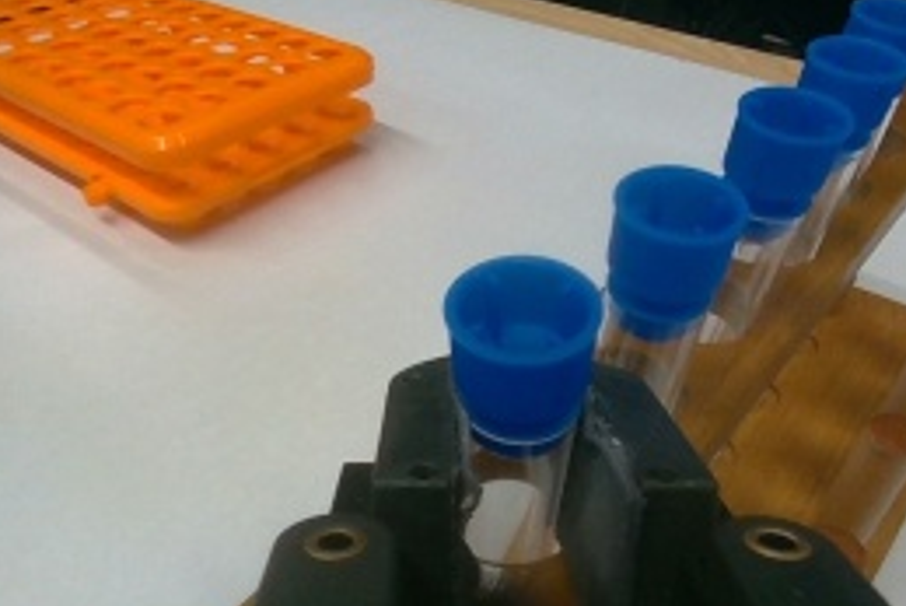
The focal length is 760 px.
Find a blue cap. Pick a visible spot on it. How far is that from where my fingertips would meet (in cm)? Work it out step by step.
Where the fingertips would meet: pixel (495, 429), depth ≈ 11.2 cm
Blue cap: pixel (526, 411), depth ≈ 7.6 cm
Ahead = object depth - fingertip depth = 7.6 - 11.2 = -3.6 cm
Right of the fingertips ≈ 0.0 cm
Down from the fingertips ≈ -0.4 cm
Distance = √(ahead² + right² + down²) = √((-3.6)² + 0.0² + (-0.4)²) = 3.6 cm
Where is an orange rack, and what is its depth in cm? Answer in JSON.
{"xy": [176, 99], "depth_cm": 31.8}
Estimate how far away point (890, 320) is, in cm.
24.8
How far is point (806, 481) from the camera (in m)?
0.200
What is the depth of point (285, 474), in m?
0.229
